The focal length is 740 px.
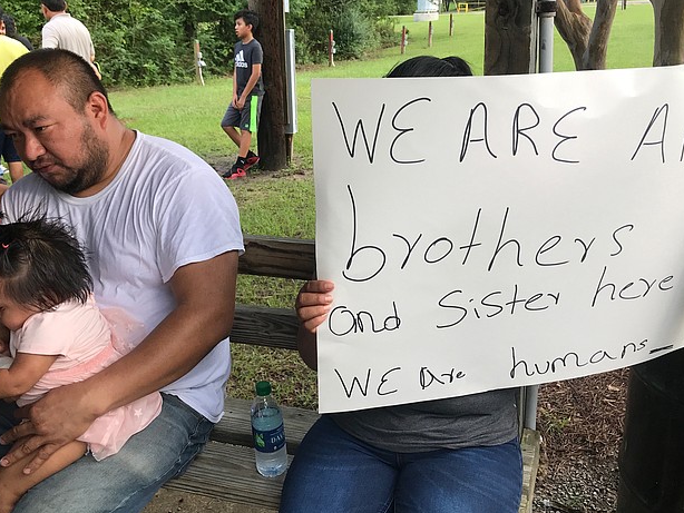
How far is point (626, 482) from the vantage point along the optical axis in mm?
2284

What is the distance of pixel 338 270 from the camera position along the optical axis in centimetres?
152

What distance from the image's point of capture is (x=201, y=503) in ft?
9.25

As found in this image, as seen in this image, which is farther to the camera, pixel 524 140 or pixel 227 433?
pixel 227 433

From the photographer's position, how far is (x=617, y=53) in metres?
15.9

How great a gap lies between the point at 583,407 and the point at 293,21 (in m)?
23.4

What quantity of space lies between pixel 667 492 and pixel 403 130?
4.53 ft

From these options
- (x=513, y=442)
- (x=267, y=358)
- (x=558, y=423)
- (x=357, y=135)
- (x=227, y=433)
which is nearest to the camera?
(x=357, y=135)

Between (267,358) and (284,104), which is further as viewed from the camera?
(284,104)

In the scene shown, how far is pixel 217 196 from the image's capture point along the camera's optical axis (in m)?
1.95

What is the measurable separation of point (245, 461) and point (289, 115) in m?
6.42

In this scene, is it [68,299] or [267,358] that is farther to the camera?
[267,358]

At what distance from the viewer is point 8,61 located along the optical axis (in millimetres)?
7148

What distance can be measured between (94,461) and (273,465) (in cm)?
49

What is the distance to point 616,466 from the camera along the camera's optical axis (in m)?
2.94

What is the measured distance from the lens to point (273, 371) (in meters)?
3.81

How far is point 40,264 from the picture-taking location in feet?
5.84

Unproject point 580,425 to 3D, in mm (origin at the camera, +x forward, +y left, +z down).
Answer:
(3202, -1020, 722)

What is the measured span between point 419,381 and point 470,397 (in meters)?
0.18

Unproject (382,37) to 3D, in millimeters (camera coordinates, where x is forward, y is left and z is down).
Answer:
(29401, -1617, -8748)

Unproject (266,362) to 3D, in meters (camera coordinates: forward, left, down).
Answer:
(3.94, 0.40, 0.56)

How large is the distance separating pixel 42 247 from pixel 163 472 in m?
0.64

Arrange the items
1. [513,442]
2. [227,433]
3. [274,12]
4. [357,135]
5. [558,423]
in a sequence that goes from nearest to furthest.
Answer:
[357,135] → [513,442] → [227,433] → [558,423] → [274,12]
